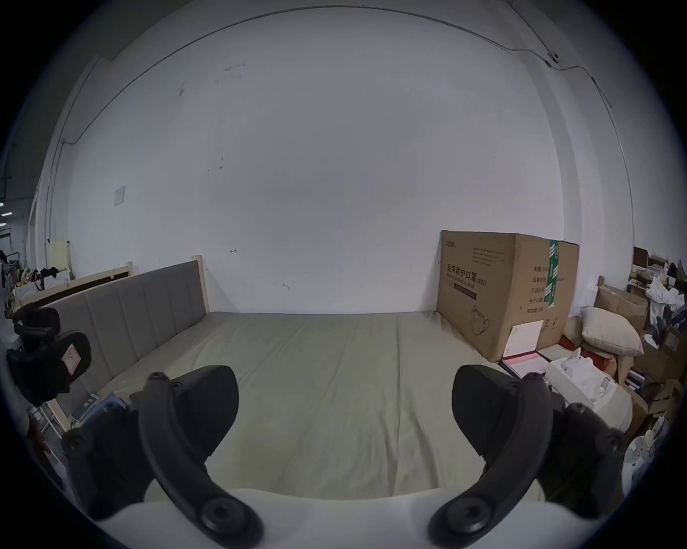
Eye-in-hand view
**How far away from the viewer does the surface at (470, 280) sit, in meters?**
0.823 meters

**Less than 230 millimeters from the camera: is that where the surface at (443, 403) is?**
No

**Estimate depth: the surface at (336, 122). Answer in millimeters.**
970 millimeters

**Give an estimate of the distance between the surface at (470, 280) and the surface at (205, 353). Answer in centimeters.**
122.4 centimeters

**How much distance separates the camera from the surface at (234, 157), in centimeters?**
100.4 centimeters

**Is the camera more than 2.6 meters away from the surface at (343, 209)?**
No

